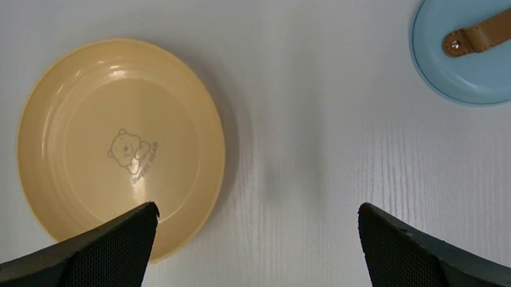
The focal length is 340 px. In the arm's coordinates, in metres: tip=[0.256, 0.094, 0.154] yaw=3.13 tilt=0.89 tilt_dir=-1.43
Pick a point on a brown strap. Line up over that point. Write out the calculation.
Brown strap: pixel (478, 38)
Where the gripper would land: (285, 185)
Error right in the picture ≈ 0.137 m
Error up in the picture ≈ 0.106 m
Picture right, in the arm's axes = (cos(yaw), sin(yaw)) = (cos(3.13), sin(3.13)) = (-1.000, 0.012)
Picture up, in the arm's axes = (-sin(yaw), cos(yaw)) = (-0.012, -1.000)
Move = error right × picture right + error up × picture up = 0.137 × (-1.000, 0.012) + 0.106 × (-0.012, -1.000) = (-0.138, -0.104) m
Target = tip + move = (0.256, 0.094) + (-0.138, -0.104) = (0.118, -0.010) m
Distance to move = √((-0.138)² + (-0.104)²) = 0.173 m
Already lined up (within 0.02 m)? 0.173 ≥ 0.02, so no
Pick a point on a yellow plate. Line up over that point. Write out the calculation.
Yellow plate: pixel (121, 132)
Where the gripper would land: (285, 185)
Error right in the picture ≈ -0.152 m
Error up in the picture ≈ 0.046 m
Picture right, in the arm's axes = (cos(yaw), sin(yaw)) = (cos(3.13), sin(3.13)) = (-1.000, 0.012)
Picture up, in the arm's axes = (-sin(yaw), cos(yaw)) = (-0.012, -1.000)
Move = error right × picture right + error up × picture up = -0.152 × (-1.000, 0.012) + 0.046 × (-0.012, -1.000) = (0.151, -0.048) m
Target = tip + move = (0.256, 0.094) + (0.151, -0.048) = (0.407, 0.046) m
Distance to move = √(0.151² + (-0.048)²) = 0.158 m
Already lined up (within 0.02 m)? 0.158 ≥ 0.02, so no
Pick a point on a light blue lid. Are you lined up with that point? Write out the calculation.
Light blue lid: pixel (497, 75)
Where the gripper would land: (285, 185)
Error right in the picture ≈ 0.156 m
Error up in the picture ≈ 0.084 m
Picture right, in the arm's axes = (cos(yaw), sin(yaw)) = (cos(3.13), sin(3.13)) = (-1.000, 0.012)
Picture up, in the arm's axes = (-sin(yaw), cos(yaw)) = (-0.012, -1.000)
Move = error right × picture right + error up × picture up = 0.156 × (-1.000, 0.012) + 0.084 × (-0.012, -1.000) = (-0.157, -0.082) m
Target = tip + move = (0.256, 0.094) + (-0.157, -0.082) = (0.099, 0.012) m
Distance to move = √((-0.157)² + (-0.082)²) = 0.177 m
Lined up (within 0.02 m)? 0.177 ≥ 0.02, so no
